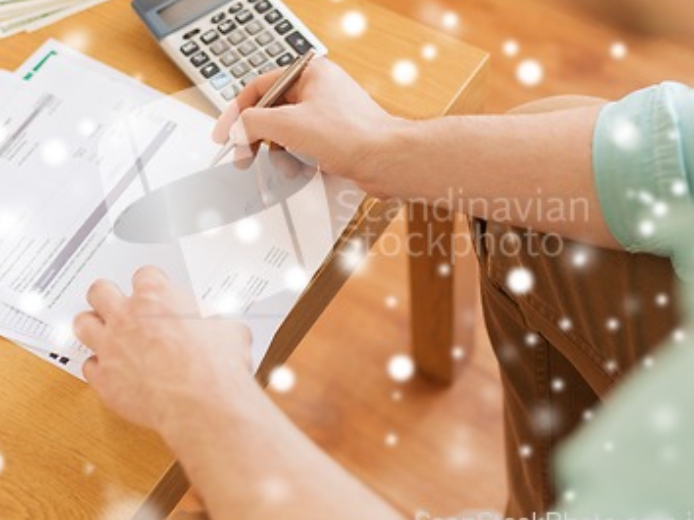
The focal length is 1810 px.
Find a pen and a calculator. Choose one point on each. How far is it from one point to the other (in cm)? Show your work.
Pen: at (273, 95), depth ≈ 121.6 cm
Calculator: at (224, 26), depth ≈ 128.2 cm
Gap across the image ≈ 6.4 cm
Depth gap = 128.2 - 121.6 = 6.6 cm
Straight-line distance = √(gap across the image² + depth gap²) = √(6.4² + 6.6²) = 9.2 cm
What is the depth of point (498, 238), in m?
1.224
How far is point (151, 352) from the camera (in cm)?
110.3
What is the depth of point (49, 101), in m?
1.253
